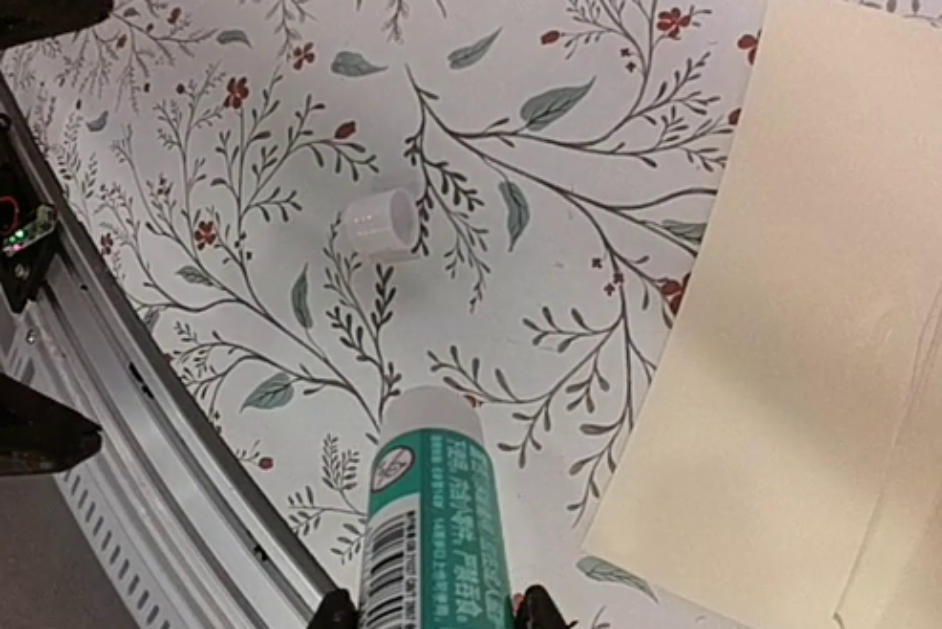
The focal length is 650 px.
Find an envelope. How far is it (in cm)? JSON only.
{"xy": [828, 471], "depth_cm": 17.8}
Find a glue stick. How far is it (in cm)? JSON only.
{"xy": [436, 624], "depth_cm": 7.3}
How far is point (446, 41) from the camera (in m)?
0.270
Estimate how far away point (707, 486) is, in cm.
19.7
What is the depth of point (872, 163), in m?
0.183
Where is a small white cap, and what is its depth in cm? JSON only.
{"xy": [381, 222], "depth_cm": 24.5}
